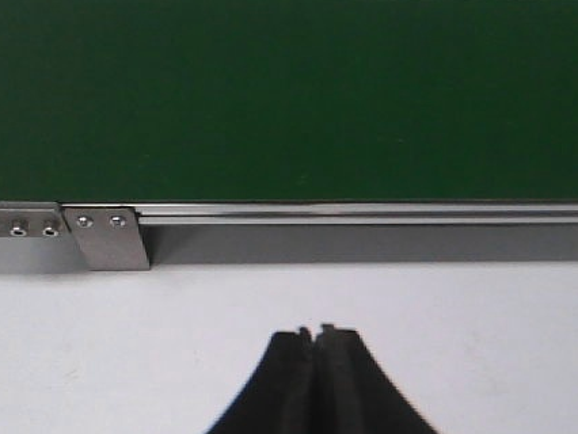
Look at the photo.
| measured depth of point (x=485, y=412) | 35.2 cm. |
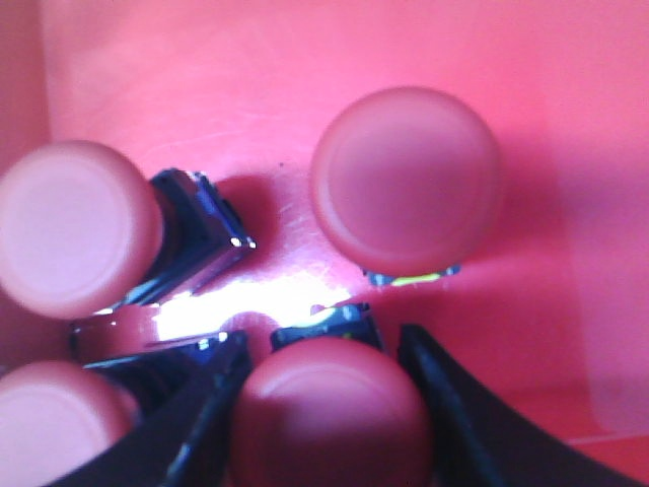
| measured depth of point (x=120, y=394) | 10.6 cm. |
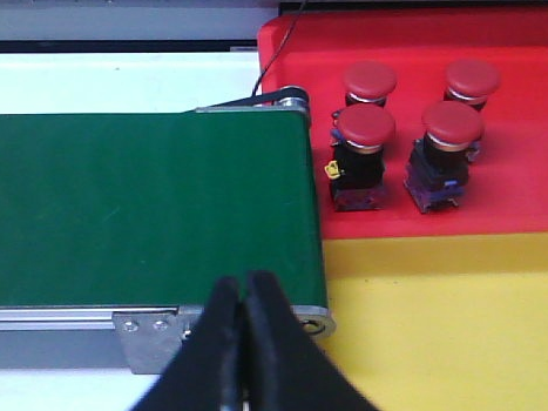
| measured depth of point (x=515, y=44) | 55.2 cm. |
